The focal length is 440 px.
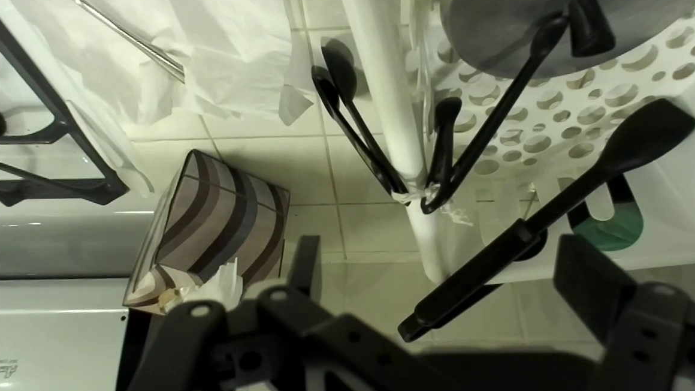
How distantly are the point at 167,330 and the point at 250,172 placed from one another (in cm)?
37.9

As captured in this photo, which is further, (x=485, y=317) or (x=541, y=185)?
(x=485, y=317)

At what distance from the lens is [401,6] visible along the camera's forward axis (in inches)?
12.34

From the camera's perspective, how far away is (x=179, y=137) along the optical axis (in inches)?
17.08

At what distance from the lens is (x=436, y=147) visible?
1.054ft

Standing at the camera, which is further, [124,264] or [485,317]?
[124,264]

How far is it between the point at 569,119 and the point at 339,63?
205 mm

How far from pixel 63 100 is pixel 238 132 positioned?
16.2 cm

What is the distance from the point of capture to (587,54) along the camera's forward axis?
24.4 cm

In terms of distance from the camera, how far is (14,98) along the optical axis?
44.5cm

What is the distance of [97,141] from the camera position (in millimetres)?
455

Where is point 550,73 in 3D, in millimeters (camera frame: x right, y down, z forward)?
(146, -88, 312)

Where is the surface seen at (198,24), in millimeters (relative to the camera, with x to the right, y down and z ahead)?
(-109, -125, 324)

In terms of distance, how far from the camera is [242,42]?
333 mm

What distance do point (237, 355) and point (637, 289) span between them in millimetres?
107

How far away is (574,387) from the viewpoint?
83 mm

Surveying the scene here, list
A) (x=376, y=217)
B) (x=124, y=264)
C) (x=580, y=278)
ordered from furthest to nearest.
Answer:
(x=124, y=264), (x=376, y=217), (x=580, y=278)

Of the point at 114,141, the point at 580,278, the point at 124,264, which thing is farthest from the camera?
the point at 124,264

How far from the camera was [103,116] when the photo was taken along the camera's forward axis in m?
0.42

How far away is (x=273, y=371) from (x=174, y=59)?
0.30 meters

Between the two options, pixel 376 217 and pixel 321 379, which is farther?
pixel 376 217

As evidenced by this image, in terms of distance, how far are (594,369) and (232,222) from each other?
14.97 inches

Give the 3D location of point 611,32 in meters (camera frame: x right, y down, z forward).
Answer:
(0.142, -0.088, 0.233)
